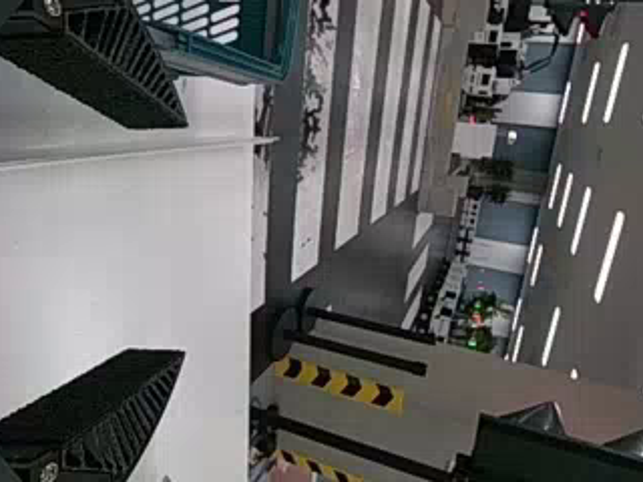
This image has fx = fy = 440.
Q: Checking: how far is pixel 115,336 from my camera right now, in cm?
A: I'd estimate 42.7 centimetres.
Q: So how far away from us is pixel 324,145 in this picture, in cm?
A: I'd say 274.8 centimetres.
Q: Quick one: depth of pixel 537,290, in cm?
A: Roughly 1070.5 centimetres.
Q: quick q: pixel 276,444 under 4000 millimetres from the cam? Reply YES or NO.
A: YES.
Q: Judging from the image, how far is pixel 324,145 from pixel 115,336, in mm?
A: ~2433 millimetres
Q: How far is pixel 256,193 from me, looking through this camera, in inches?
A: Close to 82.6 inches.
